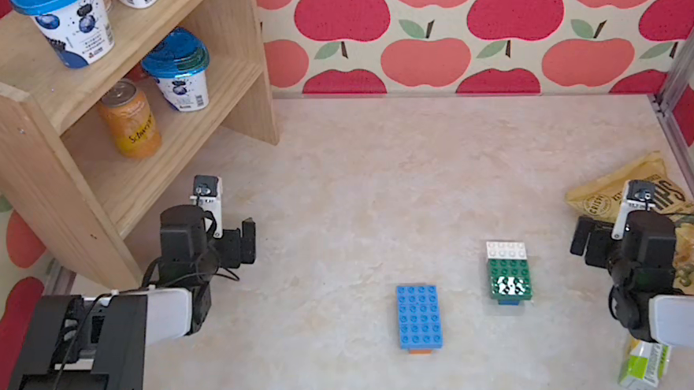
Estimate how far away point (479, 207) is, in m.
1.073
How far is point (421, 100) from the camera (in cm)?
123.9
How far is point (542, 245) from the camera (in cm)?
100.8
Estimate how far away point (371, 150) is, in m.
1.163
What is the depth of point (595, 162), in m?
1.131
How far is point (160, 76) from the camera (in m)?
0.860
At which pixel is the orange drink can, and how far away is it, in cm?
(131, 122), 79.8 cm
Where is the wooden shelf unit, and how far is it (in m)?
(130, 62), 0.684 m
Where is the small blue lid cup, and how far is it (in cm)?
(179, 61), 84.7 cm
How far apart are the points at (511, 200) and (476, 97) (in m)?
0.253
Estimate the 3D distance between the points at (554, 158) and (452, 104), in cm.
23.7
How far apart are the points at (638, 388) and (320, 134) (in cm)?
70.3
